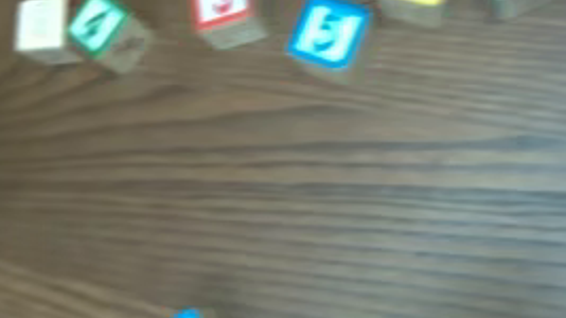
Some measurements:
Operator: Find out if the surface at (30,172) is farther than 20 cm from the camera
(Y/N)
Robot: Y
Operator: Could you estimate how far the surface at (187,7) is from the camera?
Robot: Roughly 0.386 m.
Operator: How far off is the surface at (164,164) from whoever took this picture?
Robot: It's about 0.371 m away.
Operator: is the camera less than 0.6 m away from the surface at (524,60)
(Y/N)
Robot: Y
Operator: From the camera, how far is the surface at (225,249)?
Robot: Its depth is about 0.352 m.
